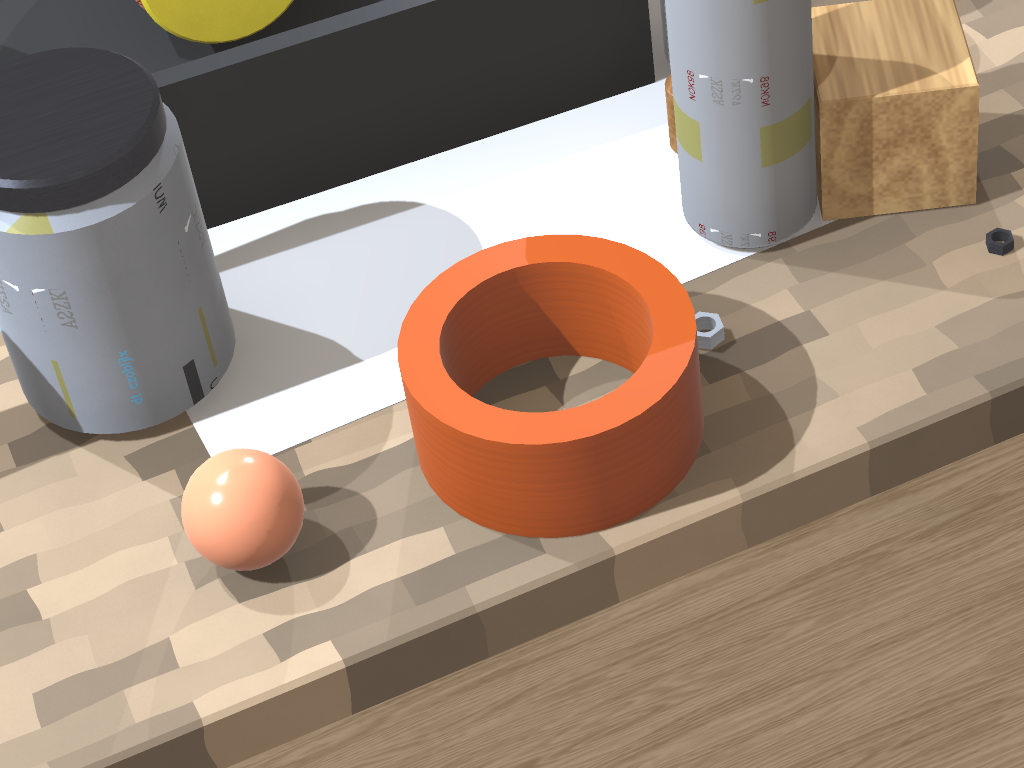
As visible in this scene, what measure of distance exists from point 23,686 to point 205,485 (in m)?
0.093

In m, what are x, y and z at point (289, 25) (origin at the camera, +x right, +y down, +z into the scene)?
(-0.099, -0.160, 1.054)

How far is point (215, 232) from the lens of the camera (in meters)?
0.964

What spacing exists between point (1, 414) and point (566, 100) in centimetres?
26.9

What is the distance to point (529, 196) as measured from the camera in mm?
958

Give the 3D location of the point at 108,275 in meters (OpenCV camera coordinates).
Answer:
(-0.142, -0.038, 0.827)

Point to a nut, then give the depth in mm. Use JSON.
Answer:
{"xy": [712, 325], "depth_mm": 889}

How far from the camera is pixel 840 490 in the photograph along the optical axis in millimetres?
851

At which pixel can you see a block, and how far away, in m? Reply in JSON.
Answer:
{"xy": [893, 108], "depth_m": 0.888}

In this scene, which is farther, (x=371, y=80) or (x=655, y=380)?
(x=371, y=80)

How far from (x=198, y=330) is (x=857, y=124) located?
10.22 inches

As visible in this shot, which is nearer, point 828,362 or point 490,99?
point 828,362

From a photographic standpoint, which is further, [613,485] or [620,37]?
[620,37]

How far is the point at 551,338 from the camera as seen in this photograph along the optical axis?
88.4 cm

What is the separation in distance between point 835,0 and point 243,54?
0.270m

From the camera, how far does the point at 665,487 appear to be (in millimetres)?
831

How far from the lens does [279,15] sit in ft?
3.403

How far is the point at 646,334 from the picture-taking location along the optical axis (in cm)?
85.1

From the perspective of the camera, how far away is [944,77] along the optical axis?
88.6 centimetres
